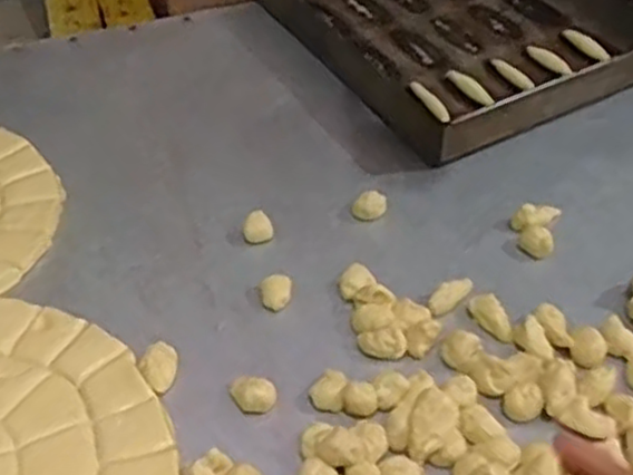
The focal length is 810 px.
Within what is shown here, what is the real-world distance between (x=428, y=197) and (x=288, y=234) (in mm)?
149

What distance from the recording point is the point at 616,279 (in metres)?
0.760

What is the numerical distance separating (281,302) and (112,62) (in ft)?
1.362

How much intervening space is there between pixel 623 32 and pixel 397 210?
16.59 inches

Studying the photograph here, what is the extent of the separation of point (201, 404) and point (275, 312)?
106 millimetres

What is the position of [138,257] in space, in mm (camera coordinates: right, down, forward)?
(-165, 18, 756)

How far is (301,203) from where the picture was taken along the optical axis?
79.9 cm

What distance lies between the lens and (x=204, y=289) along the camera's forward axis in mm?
722

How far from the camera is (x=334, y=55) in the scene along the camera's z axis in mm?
956

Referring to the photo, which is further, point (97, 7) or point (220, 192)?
point (97, 7)

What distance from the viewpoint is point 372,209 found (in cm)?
78.3

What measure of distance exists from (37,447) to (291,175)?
1.206 ft

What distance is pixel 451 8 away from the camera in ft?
3.491

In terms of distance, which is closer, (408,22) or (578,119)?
(578,119)

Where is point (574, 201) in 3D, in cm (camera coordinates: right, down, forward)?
(26.5, -3.7, 82.7)

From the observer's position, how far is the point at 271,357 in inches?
26.09

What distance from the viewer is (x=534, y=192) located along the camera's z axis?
0.830m

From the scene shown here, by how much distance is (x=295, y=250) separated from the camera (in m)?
0.754

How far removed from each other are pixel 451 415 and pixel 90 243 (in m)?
0.374

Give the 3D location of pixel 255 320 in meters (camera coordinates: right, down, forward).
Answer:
(-0.052, 0.071, 0.692)

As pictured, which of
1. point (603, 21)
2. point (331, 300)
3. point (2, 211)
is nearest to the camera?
point (331, 300)

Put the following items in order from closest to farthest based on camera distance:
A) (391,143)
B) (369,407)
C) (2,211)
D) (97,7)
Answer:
(369,407) → (2,211) → (391,143) → (97,7)
